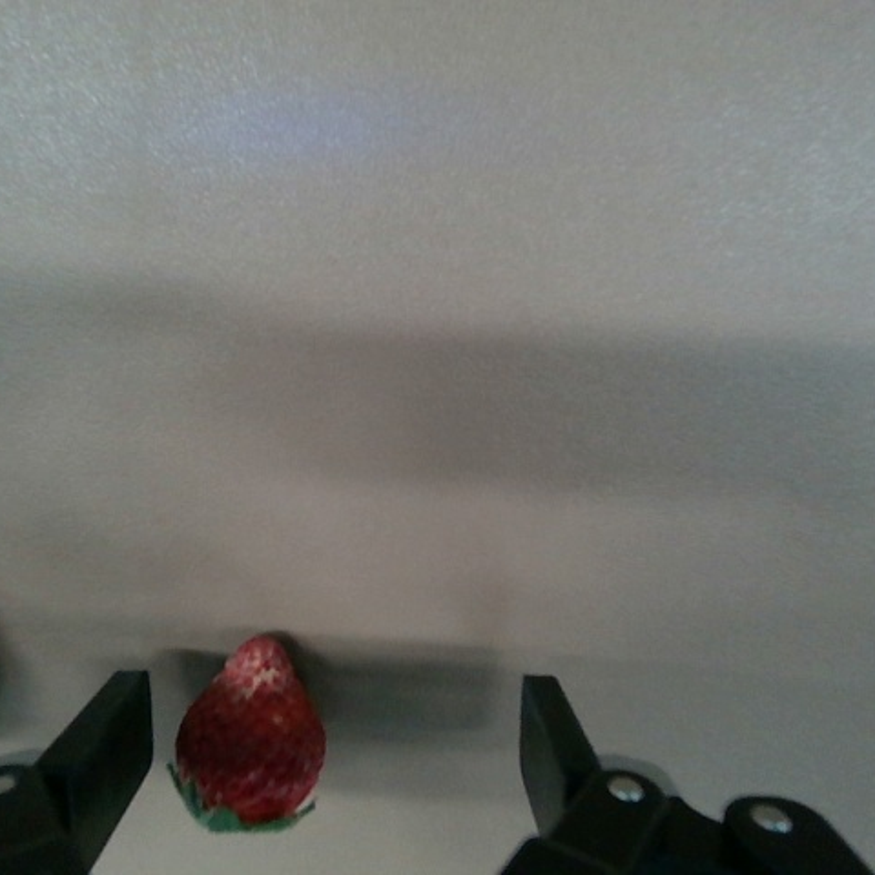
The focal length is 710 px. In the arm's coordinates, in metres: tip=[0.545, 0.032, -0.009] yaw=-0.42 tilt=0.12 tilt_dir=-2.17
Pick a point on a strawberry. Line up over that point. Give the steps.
Strawberry: at (252, 739)
Going straight down, the gripper lands at: (342, 697)
Error right in the image ≈ -0.017 m
Error up in the image ≈ 0.006 m (measured parallel to the ground, though from here the point appears below the landing spot)
Image right, in the arm's axes = (cos(yaw), sin(yaw)) = (cos(-0.42), sin(-0.42)) = (0.913, -0.408)
Image up, in the arm's axes = (-sin(yaw), cos(yaw)) = (0.408, 0.913)
Move = error right × image right + error up × image up = -0.017 × (0.913, -0.408) + 0.006 × (0.408, 0.913) = (-0.013, 0.012) m
New position = tip + move = (0.545, 0.032) + (-0.013, 0.012) = (0.532, 0.044) m
Length of the move = √((-0.013)² + 0.012²) = 0.018 m
Already lined up (within 0.02 m)? 0.018 < 0.02, so yes
